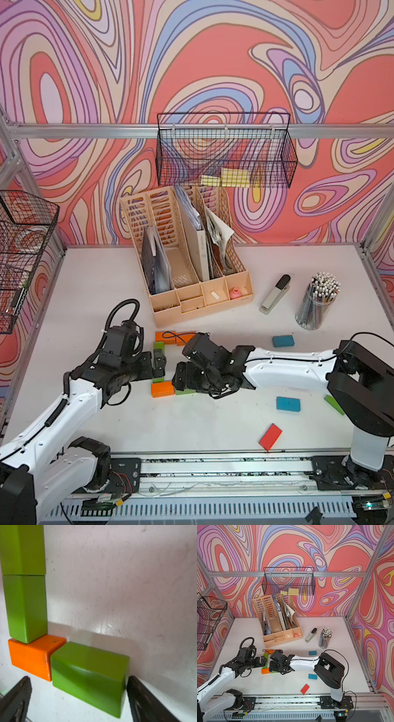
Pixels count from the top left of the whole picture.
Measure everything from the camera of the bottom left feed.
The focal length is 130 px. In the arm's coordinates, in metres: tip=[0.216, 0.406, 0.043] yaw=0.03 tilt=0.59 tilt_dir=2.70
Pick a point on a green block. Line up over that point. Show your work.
Green block: at (87, 674)
Going straight down, the gripper lands at: (83, 681)
Error right in the picture ≈ 0.003 m
Error up in the picture ≈ 0.007 m
Picture right, in the arm's axes = (cos(yaw), sin(yaw)) = (cos(0.03), sin(0.03)) = (1.000, 0.030)
Picture up, in the arm's axes = (-sin(yaw), cos(yaw)) = (-0.030, 1.000)
Move = error right × picture right + error up × picture up = 0.003 × (1.000, 0.030) + 0.007 × (-0.030, 1.000) = (0.003, 0.007) m
Target = tip + move = (0.216, 0.406) + (0.003, 0.007) = (0.219, 0.413) m
Length of the move = √(0.003² + 0.007²) = 0.008 m
Lined up already (within 0.02 m)? 0.008 < 0.02, so yes
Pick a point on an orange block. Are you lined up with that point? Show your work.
Orange block: at (31, 656)
Going straight down, the gripper lands at: (83, 681)
Error right in the picture ≈ -0.061 m
Error up in the picture ≈ 0.001 m
Picture right, in the arm's axes = (cos(yaw), sin(yaw)) = (cos(0.03), sin(0.03)) = (1.000, 0.030)
Picture up, in the arm's axes = (-sin(yaw), cos(yaw)) = (-0.030, 1.000)
Move = error right × picture right + error up × picture up = -0.061 × (1.000, 0.030) + 0.001 × (-0.030, 1.000) = (-0.061, -0.001) m
Target = tip + move = (0.216, 0.406) + (-0.061, -0.001) = (0.155, 0.405) m
Length of the move = √((-0.061)² + (-0.001)²) = 0.061 m
Lined up (within 0.02 m)? 0.061 ≥ 0.02, so no
